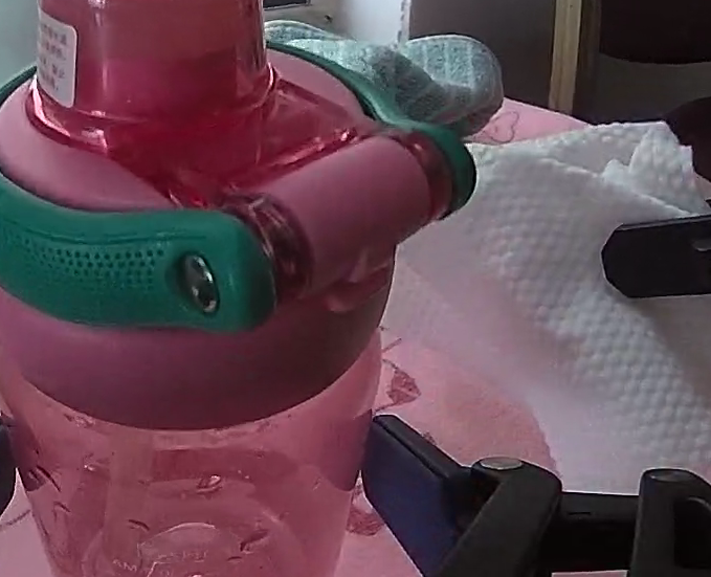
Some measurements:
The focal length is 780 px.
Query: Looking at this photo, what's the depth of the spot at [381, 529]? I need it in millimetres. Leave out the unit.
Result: 243
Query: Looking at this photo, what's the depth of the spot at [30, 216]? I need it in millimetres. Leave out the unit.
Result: 79
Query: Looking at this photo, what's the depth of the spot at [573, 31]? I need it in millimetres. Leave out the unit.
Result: 477
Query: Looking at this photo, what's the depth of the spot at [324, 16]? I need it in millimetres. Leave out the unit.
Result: 609
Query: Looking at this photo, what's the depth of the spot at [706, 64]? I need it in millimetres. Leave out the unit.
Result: 586
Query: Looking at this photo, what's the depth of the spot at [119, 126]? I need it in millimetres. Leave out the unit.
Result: 85
